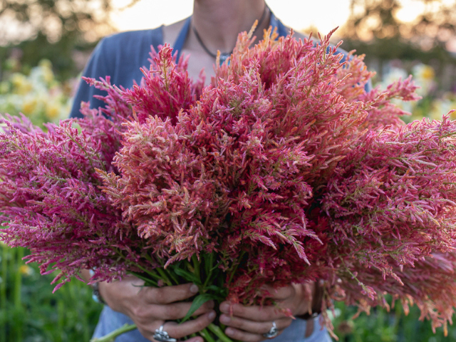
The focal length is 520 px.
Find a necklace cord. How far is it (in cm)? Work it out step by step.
Location: (231, 51)
Opposite edges: (201, 45), (268, 8)
Size in pixels = sqrt((268 - 201)**2 + (45 - 8)**2) = 77 px
Real size ~ 13.0 cm
Distance = focal length * real size / size in pixels = 520 * 13.0 / 77 = 87.8 cm
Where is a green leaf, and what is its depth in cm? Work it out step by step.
Location: (198, 304)
Opposite edges: (180, 322), (211, 294)
Size in pixels = sqrt((211 - 180)**2 + (322 - 294)**2) = 42 px
Real size ~ 5.1 cm
Distance = focal length * real size / size in pixels = 520 * 5.1 / 42 = 63.1 cm
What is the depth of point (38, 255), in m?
0.579
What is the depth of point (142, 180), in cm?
51.3
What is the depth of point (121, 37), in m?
0.886
